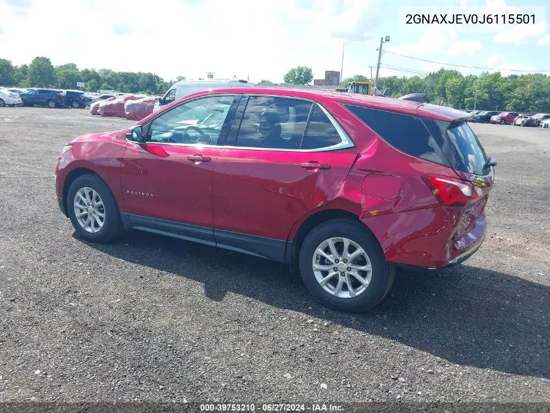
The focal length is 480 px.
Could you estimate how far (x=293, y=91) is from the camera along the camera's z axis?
469 centimetres

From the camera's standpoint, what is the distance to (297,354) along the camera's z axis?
3508 mm

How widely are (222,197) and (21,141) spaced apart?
1350cm

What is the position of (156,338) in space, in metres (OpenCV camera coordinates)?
(-0.90, 1.00, 3.63)

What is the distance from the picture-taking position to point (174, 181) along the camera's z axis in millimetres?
4957

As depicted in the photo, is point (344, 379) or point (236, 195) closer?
point (344, 379)

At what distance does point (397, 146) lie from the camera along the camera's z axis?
4.00 meters

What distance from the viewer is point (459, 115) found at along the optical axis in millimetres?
4371

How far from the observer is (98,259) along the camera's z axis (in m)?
5.16

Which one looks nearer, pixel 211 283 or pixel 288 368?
pixel 288 368

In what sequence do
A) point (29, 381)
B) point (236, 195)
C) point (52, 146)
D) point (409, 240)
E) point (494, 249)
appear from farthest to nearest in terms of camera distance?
point (52, 146)
point (494, 249)
point (236, 195)
point (409, 240)
point (29, 381)

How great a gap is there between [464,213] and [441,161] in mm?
455

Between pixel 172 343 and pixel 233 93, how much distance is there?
2584 mm

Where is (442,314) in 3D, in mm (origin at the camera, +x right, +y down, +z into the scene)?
(1481, 954, 4242)

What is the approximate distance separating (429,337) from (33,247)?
4.31 m

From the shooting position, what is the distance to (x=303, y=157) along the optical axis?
429 centimetres

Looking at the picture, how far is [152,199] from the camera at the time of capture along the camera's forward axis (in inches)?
204

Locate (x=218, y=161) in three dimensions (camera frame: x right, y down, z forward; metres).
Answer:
(-0.55, -0.44, 4.68)

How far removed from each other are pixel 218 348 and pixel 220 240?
1462mm

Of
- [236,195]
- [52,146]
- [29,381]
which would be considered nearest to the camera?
[29,381]

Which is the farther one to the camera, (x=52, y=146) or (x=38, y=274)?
(x=52, y=146)

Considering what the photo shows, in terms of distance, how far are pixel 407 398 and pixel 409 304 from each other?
4.73 feet

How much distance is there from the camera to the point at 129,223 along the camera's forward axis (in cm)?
544
